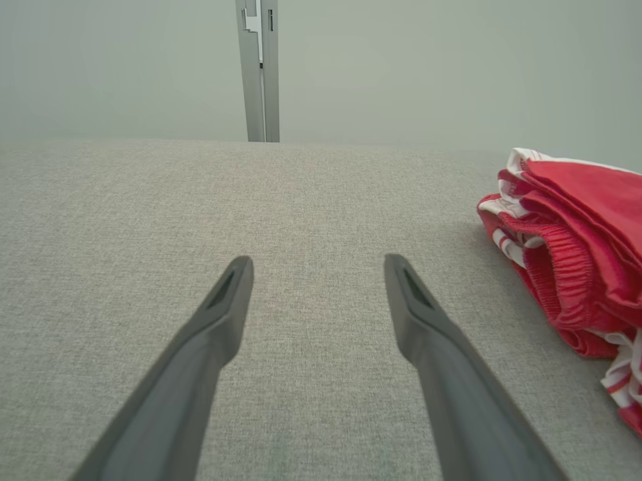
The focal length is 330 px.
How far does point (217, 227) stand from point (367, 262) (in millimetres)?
121

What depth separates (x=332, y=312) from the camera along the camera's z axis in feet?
0.679

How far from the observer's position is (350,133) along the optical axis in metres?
0.699

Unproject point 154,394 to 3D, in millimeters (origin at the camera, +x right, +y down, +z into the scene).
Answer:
(-33, 30, 62)

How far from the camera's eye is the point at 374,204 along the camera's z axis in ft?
0.995

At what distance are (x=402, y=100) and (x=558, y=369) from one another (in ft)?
1.906

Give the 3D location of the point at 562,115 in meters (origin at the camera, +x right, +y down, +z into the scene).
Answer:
(0.478, -0.248, 0.657)

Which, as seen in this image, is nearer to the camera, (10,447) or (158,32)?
(10,447)

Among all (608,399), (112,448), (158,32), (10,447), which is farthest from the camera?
(158,32)

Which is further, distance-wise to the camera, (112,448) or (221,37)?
(221,37)

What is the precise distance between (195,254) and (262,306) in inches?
2.74

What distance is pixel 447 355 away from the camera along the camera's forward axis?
7.5 centimetres

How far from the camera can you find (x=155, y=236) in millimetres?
246

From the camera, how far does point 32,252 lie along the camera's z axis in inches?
8.78

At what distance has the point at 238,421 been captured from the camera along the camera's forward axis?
0.518ft

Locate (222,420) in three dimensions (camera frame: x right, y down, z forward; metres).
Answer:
(-0.048, 0.088, 0.157)

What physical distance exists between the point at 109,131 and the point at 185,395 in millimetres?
791

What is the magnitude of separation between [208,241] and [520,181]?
0.730 ft

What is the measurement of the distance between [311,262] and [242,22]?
0.538 metres

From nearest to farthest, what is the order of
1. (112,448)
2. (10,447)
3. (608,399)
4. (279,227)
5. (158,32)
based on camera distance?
1. (112,448)
2. (10,447)
3. (608,399)
4. (279,227)
5. (158,32)

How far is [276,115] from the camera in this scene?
0.674 meters

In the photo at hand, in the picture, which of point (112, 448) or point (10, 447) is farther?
point (10, 447)

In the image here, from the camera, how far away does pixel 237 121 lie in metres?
0.673
